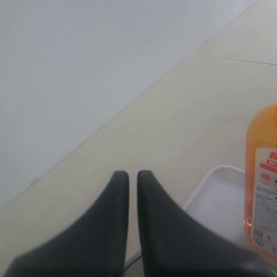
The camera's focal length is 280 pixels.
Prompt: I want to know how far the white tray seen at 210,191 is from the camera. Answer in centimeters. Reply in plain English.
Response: In this image, the depth of the white tray seen at 210,191 is roughly 48.6 centimeters.

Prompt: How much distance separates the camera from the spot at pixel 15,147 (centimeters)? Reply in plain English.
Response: From where the picture was taken, the spot at pixel 15,147 is about 52.2 centimeters away.

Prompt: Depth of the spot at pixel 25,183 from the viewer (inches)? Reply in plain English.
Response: The range from the camera to the spot at pixel 25,183 is 22.4 inches.

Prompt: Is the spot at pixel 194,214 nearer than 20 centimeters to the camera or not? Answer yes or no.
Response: No

